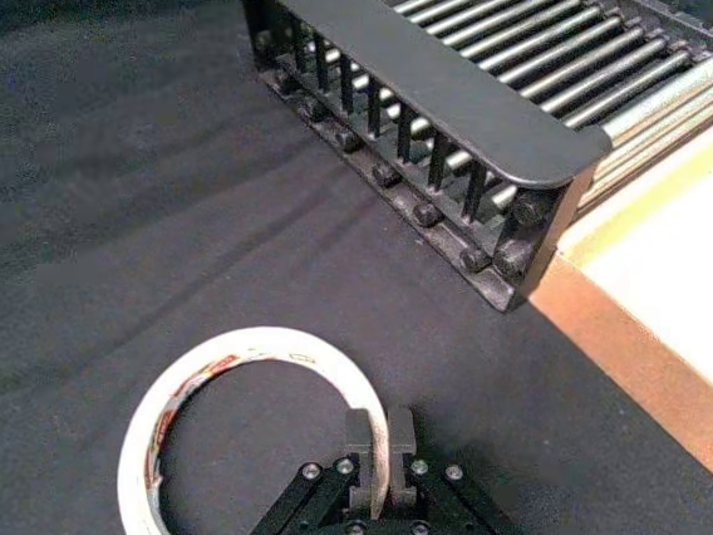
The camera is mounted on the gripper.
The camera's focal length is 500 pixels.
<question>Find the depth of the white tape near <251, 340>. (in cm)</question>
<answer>About 19.7 cm</answer>
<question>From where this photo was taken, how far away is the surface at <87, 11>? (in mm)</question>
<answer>About 370 mm</answer>
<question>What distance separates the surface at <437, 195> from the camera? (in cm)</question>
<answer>About 22.0 cm</answer>
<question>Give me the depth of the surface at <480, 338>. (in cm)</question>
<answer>About 20.5 cm</answer>
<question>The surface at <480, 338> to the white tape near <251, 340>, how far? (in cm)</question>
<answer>About 9.3 cm</answer>
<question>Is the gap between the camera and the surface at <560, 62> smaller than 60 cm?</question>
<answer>Yes</answer>
